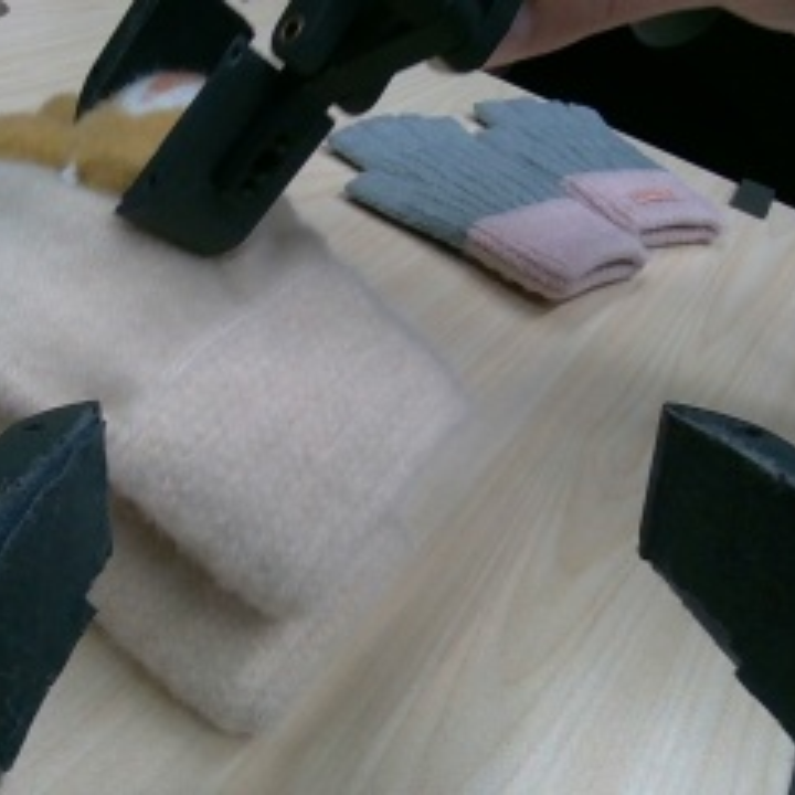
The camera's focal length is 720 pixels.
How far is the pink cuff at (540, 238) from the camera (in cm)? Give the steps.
Real span: about 5.9 cm
Endpoints: (500, 216), (616, 281)
Span in the image = sqrt((616 - 500)^2 + (281 - 216)^2) = 133 px
Depth = focal length * real span / span in the image = 720 * 5.9 / 133 = 31.9 cm
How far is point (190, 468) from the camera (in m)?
0.137
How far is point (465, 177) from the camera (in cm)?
35.4
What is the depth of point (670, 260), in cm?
35.8
